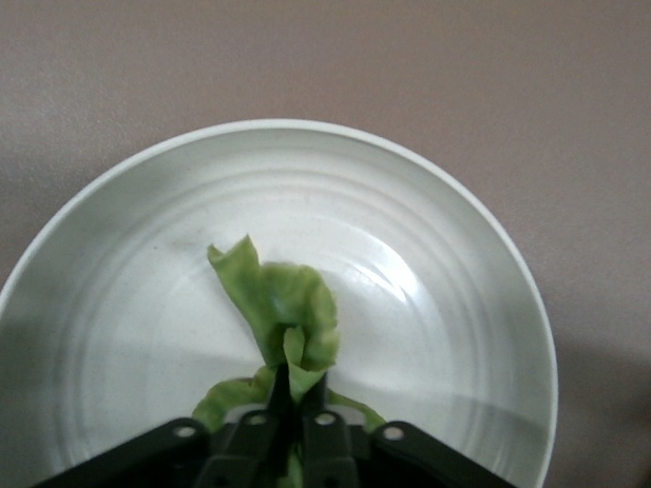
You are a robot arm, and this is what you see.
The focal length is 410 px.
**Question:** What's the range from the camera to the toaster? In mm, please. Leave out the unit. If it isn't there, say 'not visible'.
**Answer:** not visible

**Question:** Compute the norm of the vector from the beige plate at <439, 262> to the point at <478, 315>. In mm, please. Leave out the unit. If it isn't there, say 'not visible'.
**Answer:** 25

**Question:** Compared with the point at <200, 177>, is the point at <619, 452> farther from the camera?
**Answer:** yes

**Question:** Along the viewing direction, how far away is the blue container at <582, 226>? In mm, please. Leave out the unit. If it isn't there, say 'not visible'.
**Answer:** not visible

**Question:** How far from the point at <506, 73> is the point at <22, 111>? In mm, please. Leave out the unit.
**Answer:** 187

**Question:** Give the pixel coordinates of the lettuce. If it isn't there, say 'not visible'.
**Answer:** <284, 307>

